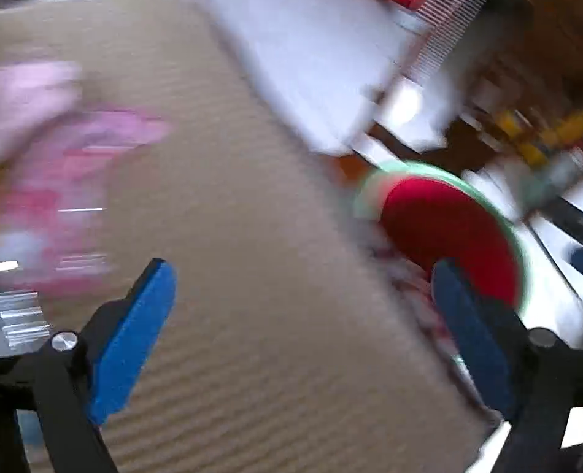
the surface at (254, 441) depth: 19.6 cm
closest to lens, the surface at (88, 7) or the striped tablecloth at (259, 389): The striped tablecloth at (259, 389)
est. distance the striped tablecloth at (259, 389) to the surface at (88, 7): 36.4 cm
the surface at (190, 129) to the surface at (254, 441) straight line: 21.7 cm
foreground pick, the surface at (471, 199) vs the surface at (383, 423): The surface at (383, 423)
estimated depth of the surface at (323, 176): 28.6 cm
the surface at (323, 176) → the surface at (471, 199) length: 25.9 cm
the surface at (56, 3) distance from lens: 27.3 cm
